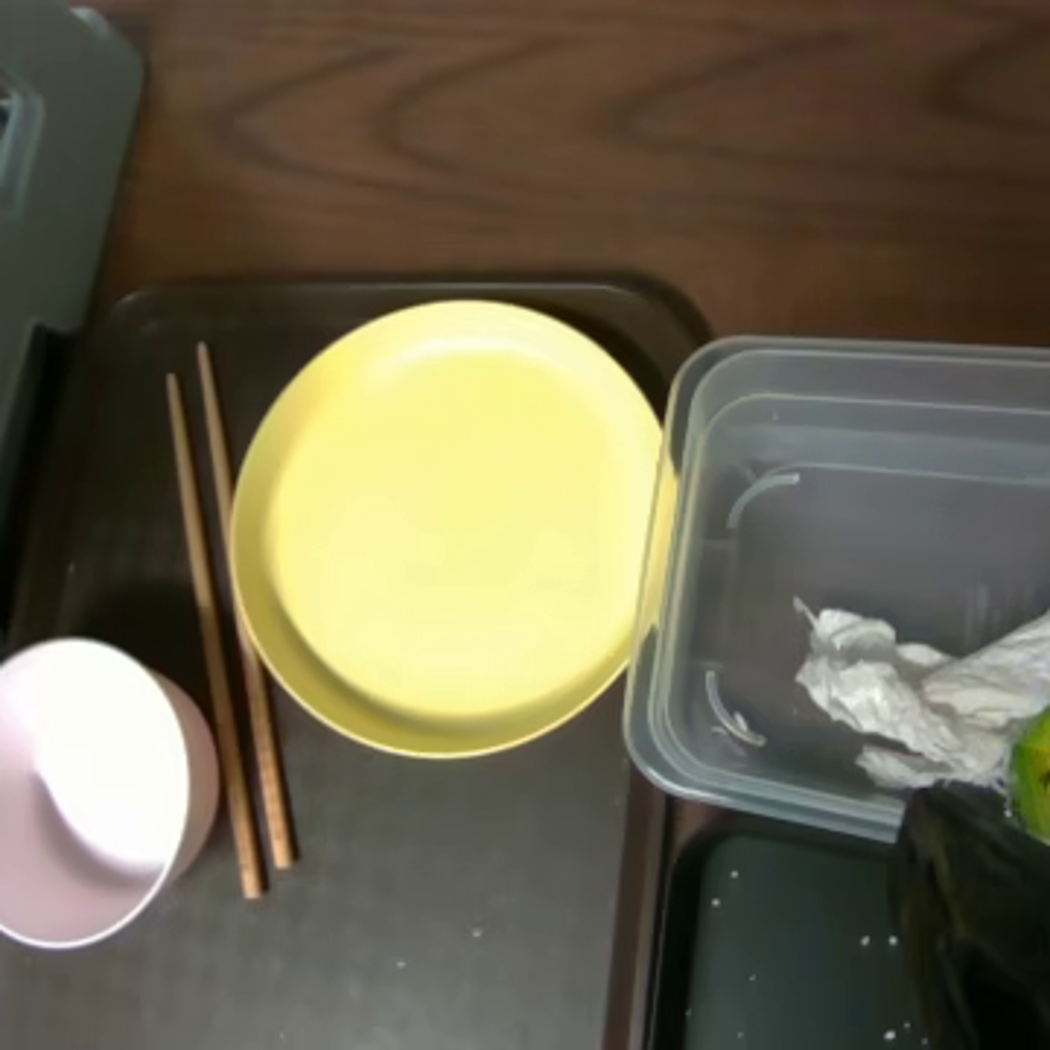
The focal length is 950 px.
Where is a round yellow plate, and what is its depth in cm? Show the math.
Location: (441, 506)
Edges: (403, 753), (475, 304)
Span in the image = √((475 - 403)² + (753 - 304)²) = 455 px
Real span ≈ 18.8 cm
Depth = focal length · real span / span in the image = 950 · 18.8 / 455 = 39.3 cm
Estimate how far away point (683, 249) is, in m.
0.393
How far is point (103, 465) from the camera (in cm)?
46.1
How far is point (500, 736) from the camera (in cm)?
36.0
